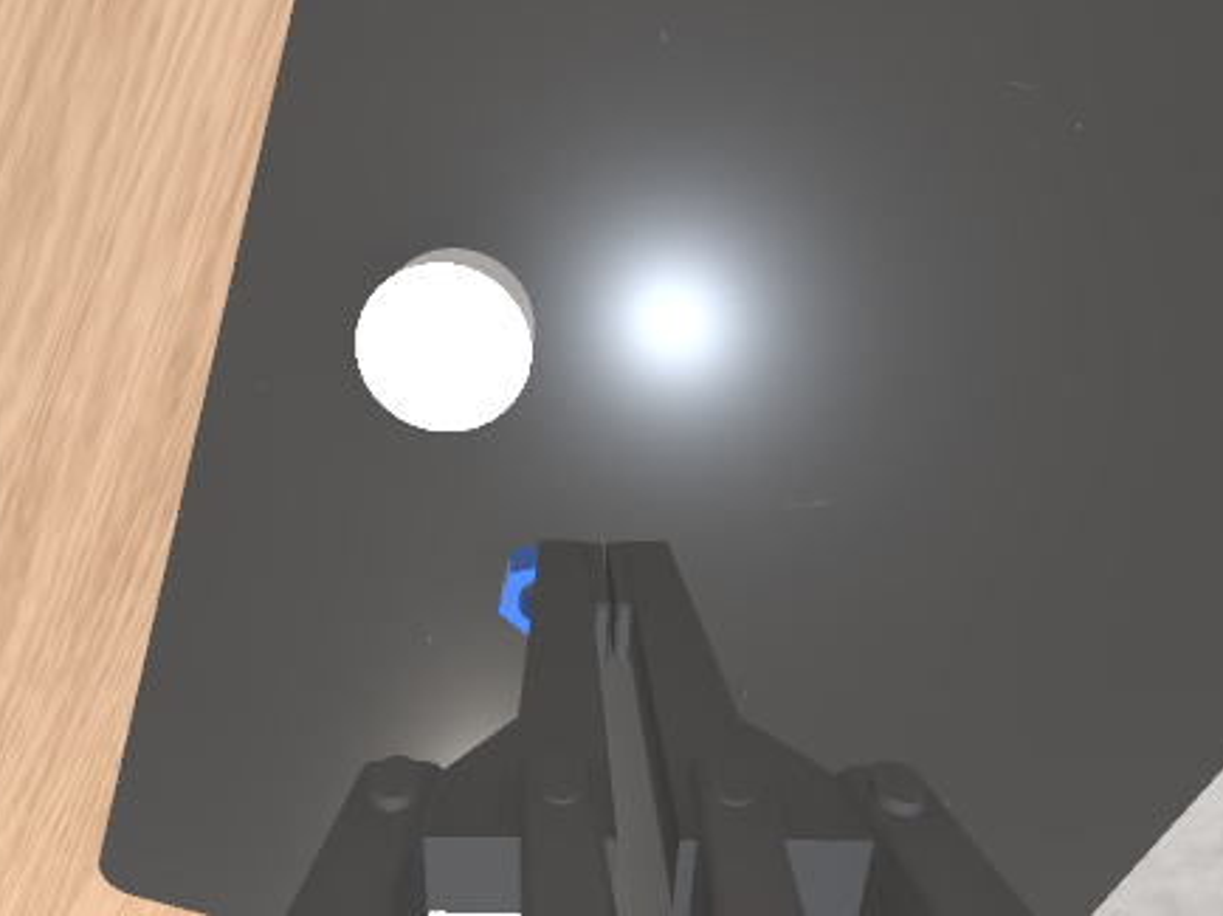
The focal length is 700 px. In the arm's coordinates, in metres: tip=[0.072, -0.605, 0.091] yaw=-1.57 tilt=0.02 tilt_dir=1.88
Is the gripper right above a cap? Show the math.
Cap: pixel (446, 339)
Going straight down, the gripper lands at: (580, 359)
Gap right in the picture ≈ -0.036 m
Gap up in the picture ≈ 0.013 m
Picture right, in the arm's axes = (cos(yaw), sin(yaw)) = (cos(-1.57), sin(-1.57)) = (0.001, -1.000)
Picture up, in the arm's axes = (-sin(yaw), cos(yaw)) = (1.000, 0.001)
Move = gap right · picture right + gap up · picture up = -0.036 · (0.001, -1.000) + 0.013 · (1.000, 0.001) = (0.013, 0.036) m
Goal = tip + move = (0.072, -0.605) + (0.013, 0.036) = (0.085, -0.569) m
Distance to move = √(0.013² + 0.036²) = 0.038 m
Lined up (within 0.02 m)? 0.038 ≥ 0.02, so no
